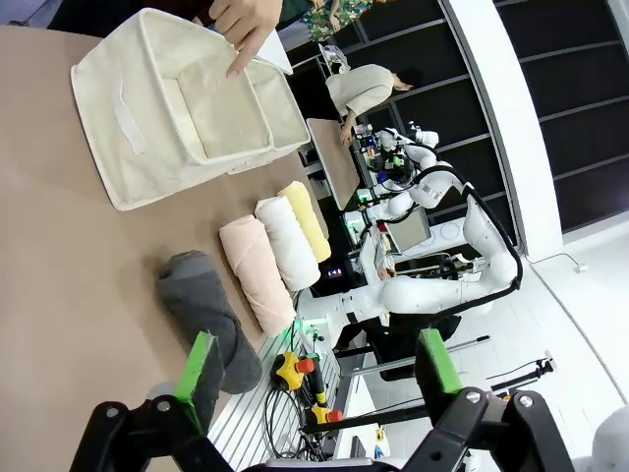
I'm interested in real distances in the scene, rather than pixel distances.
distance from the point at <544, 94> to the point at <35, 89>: 468 centimeters
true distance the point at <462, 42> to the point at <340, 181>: 286 centimeters
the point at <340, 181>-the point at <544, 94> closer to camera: the point at <340, 181>
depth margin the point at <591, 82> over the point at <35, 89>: 285 centimeters
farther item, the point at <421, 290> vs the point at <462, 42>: the point at <462, 42>
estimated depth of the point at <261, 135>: 61 centimeters
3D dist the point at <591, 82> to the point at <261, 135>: 472 centimeters
